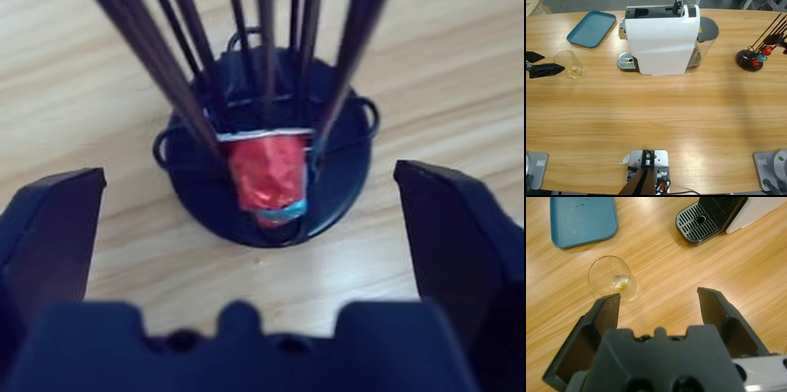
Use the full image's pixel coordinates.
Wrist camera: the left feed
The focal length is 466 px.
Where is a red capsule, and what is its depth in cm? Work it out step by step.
Position in the image: (267, 176)
Endpoints: (232, 180), (306, 178)
Apparent size = √((306 - 232)² + (180 - 178)²) = 74 px
Physical size ≈ 2.5 cm
Depth = focal length · physical size / apparent size = 466 · 2.5 / 74 = 15.7 cm
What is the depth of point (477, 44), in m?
0.26
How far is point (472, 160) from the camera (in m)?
0.25
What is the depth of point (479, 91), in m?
0.25
